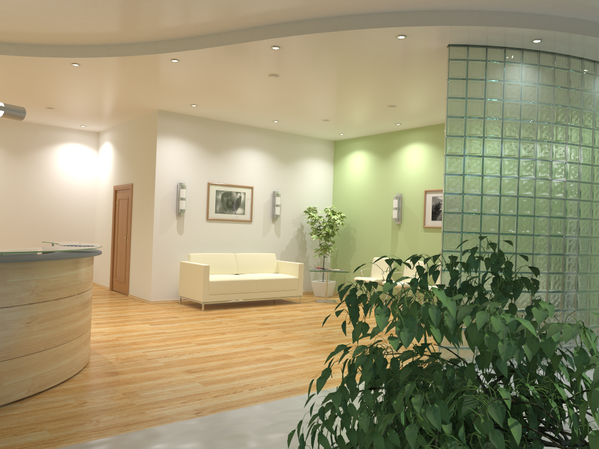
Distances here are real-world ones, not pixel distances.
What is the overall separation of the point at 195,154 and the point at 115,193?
2218 mm

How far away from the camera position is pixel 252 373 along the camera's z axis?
4.88 metres

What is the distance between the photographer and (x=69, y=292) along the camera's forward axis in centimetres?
442

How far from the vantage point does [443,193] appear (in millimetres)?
5437

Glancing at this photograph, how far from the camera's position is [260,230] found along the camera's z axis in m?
10.3

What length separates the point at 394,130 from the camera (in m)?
10.1

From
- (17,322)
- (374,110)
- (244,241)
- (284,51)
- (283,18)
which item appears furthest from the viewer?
(244,241)

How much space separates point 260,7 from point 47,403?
12.9 feet

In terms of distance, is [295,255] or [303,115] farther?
[295,255]

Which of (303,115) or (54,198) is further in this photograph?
(54,198)

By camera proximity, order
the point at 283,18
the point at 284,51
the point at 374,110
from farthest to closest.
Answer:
1. the point at 374,110
2. the point at 284,51
3. the point at 283,18

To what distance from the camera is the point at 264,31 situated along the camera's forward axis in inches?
215

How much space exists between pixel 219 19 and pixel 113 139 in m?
6.18

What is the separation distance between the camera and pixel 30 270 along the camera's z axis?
396cm

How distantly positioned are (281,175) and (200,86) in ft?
11.5

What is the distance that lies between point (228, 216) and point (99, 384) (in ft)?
18.6

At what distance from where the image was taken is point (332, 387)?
4545 mm

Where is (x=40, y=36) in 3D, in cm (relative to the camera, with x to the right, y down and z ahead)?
(-301, -218, 601)

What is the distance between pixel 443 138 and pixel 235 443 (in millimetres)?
7231

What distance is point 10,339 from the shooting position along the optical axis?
12.5ft

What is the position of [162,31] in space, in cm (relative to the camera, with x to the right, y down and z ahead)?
(-152, -213, 573)

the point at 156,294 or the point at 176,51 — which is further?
the point at 156,294

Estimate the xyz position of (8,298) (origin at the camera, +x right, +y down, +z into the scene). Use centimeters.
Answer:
(-213, 54, 379)
